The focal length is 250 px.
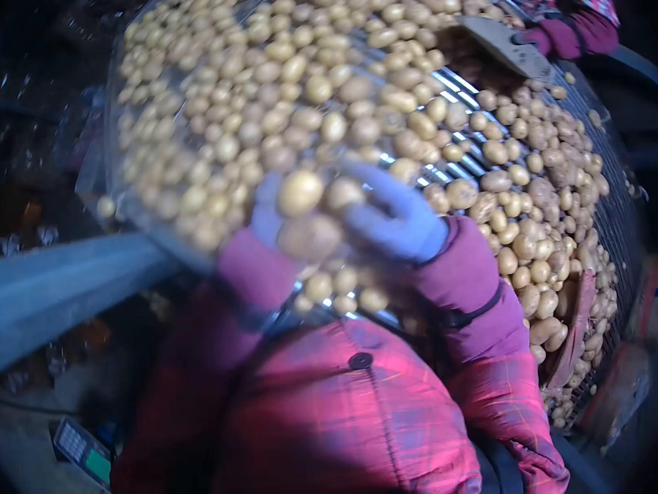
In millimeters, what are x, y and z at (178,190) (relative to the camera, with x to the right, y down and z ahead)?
(-243, -92, 351)

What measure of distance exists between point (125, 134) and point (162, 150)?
10.8 centimetres

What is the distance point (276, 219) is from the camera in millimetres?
276

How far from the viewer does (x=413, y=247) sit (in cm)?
23.7

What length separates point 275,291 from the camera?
283 mm

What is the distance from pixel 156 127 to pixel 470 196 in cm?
54.5

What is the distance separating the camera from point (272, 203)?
271 millimetres

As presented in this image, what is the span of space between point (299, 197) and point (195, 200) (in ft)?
0.675

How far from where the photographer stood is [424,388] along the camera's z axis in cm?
17.3

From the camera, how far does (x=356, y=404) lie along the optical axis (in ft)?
0.455

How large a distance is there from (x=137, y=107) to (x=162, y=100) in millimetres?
61

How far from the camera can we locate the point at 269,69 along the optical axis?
323 mm

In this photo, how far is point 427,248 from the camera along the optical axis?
0.234 meters

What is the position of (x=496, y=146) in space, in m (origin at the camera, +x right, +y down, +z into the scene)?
(0.297, -0.176, 0.349)

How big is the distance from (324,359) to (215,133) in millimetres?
354

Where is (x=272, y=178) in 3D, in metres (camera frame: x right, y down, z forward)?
(-0.062, -0.075, 0.265)

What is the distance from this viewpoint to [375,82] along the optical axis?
35.5cm

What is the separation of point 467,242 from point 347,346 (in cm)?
14.7
